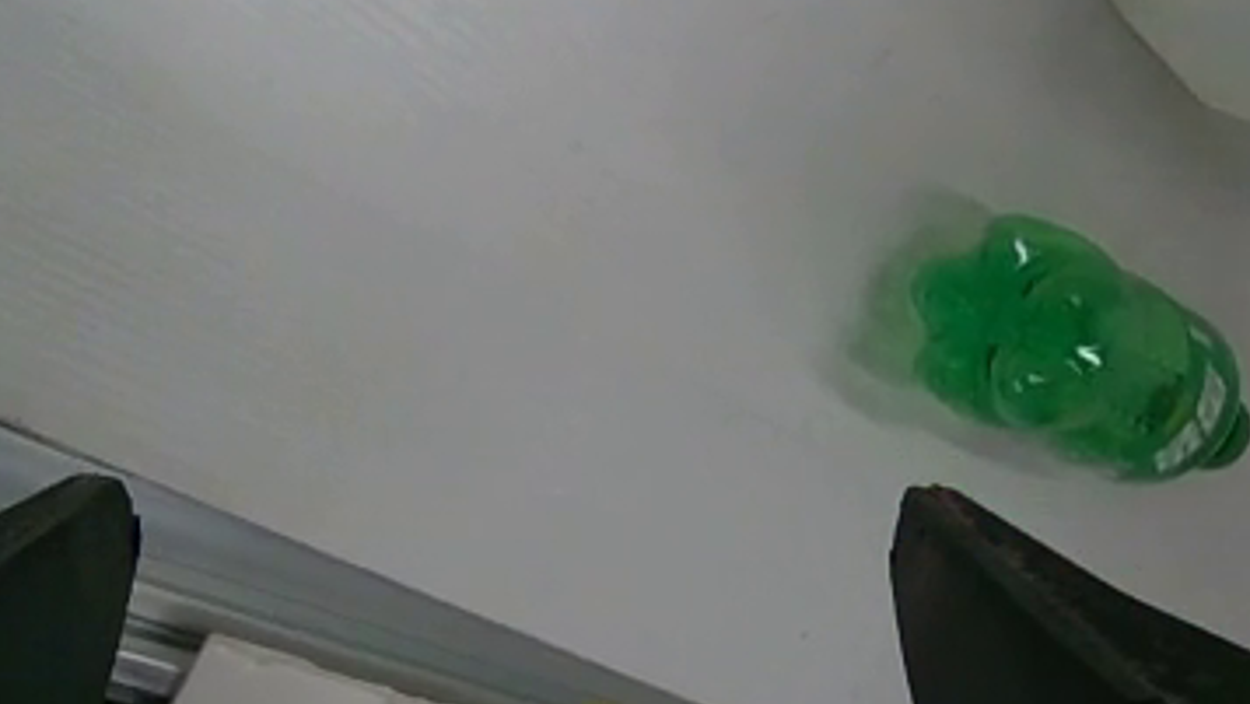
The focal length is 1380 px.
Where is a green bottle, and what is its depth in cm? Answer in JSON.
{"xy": [1006, 316], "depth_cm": 38.4}
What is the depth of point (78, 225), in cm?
32.9
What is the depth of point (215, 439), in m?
0.361
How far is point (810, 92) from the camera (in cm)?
39.5
